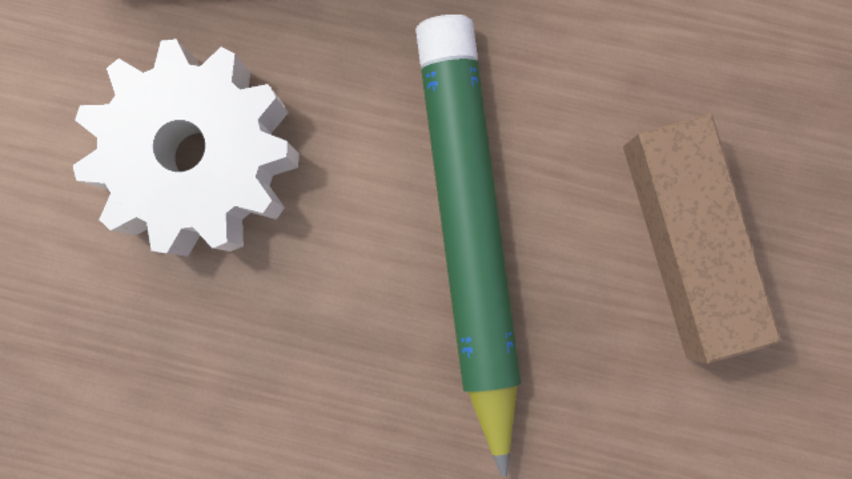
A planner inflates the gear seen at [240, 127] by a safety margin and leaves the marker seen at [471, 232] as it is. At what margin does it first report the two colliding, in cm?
3.9 centimetres
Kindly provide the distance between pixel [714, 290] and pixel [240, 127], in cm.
13.4 centimetres
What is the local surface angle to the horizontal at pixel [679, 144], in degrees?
0 deg
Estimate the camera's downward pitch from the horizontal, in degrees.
87 deg
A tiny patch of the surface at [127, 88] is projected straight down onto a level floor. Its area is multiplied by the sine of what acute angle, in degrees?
90 deg
